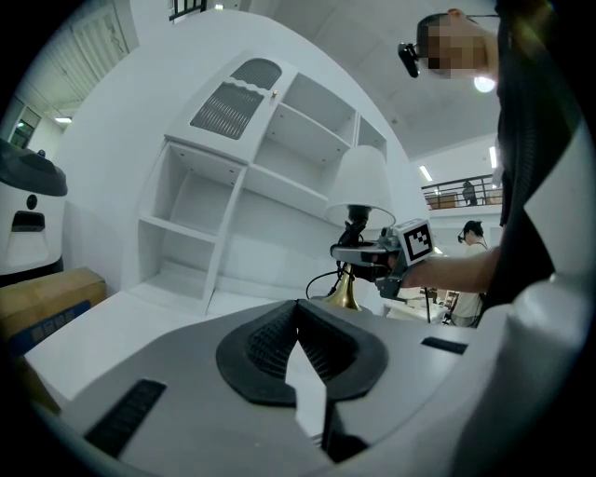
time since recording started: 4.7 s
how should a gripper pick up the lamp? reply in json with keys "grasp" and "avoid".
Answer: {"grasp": "hold it firmly by the stem or base and keep it upright", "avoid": "squeezing the shade or snagging the cord"}
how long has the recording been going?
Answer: 4.7 s
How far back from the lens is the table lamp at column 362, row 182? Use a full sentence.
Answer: The table lamp at column 362, row 182 appears at a camera distance of 23.4 cm.
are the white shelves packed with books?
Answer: no, the shelves look empty.
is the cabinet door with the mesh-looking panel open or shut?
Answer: shut
